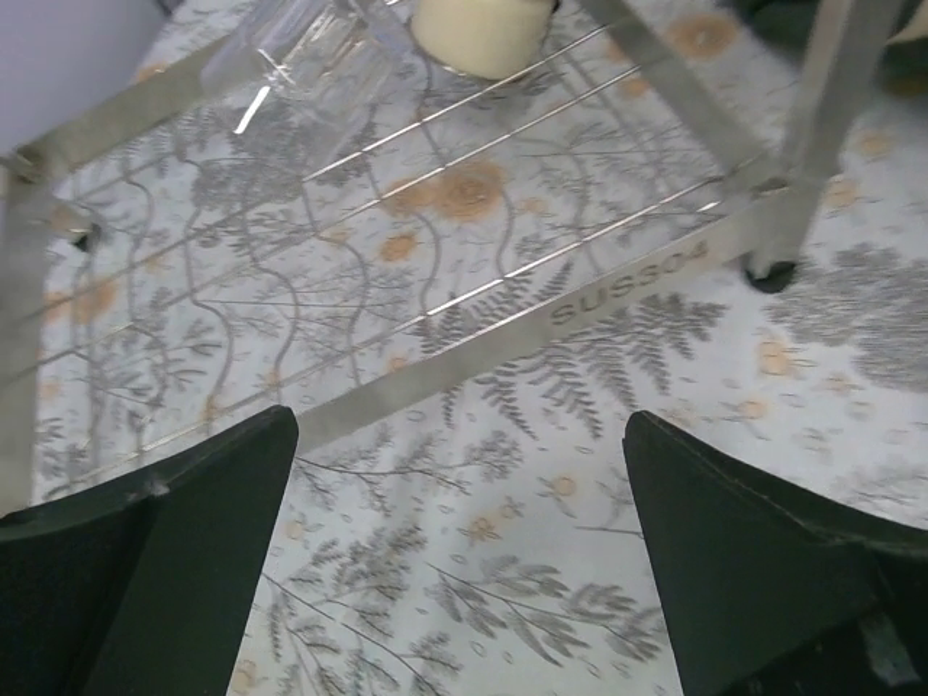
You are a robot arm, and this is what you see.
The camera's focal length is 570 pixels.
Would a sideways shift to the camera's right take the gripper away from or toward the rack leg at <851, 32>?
toward

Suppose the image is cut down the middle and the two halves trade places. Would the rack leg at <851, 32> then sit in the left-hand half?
yes

